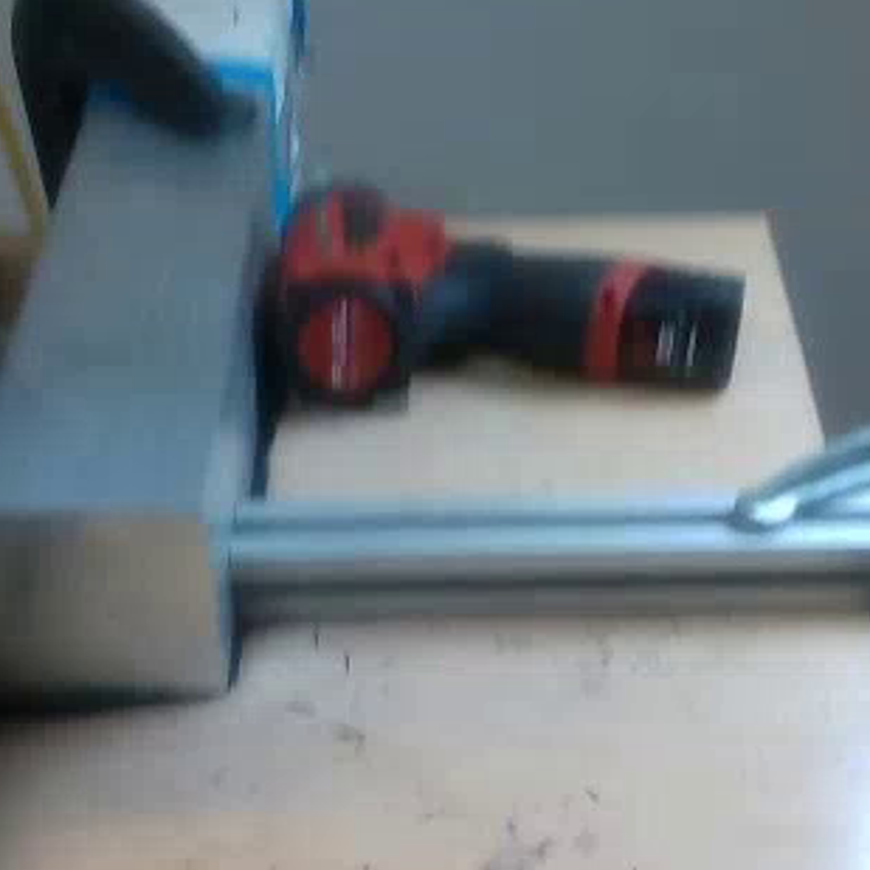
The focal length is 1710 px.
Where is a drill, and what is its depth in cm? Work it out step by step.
Location: (378, 299)
Endpoints: (268, 294), (741, 294)
Apparent size = 741 − 268 = 473 px
True size ≈ 19.0 cm
Depth = focal length × true size ÷ apparent size = 1710 × 19.0 ÷ 473 = 68.7 cm
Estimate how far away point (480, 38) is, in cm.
116.7
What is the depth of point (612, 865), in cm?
52.7
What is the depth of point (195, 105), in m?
0.73
